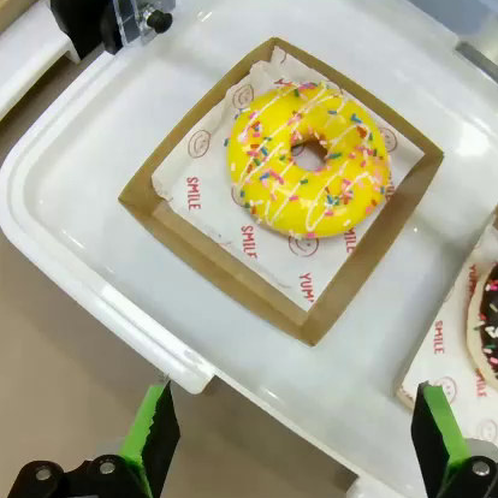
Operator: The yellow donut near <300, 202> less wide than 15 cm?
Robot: Yes
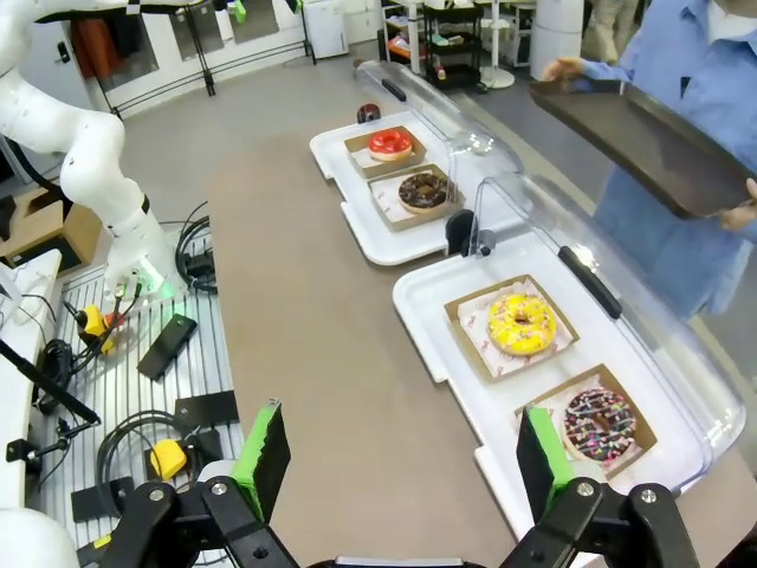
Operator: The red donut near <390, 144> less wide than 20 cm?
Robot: Yes
